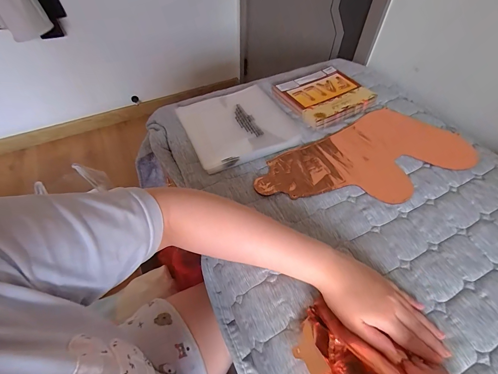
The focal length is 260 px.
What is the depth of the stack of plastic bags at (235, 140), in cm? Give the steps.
Edges: (197, 156), (295, 122)
Actual span: about 22.7 cm
Apparent span = sqrt((295 - 197)^2 + (156 - 122)^2) = 104 px
Depth = focal length * actual span / apparent span = 260 * 22.7 / 104 = 56.8 cm
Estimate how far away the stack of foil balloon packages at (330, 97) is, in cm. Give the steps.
Edges: (272, 87), (376, 95)
Actual span: about 25.7 cm
Apparent span = sqrt((376 - 272)^2 + (95 - 87)^2) = 104 px
Depth = focal length * actual span / apparent span = 260 * 25.7 / 104 = 64.2 cm
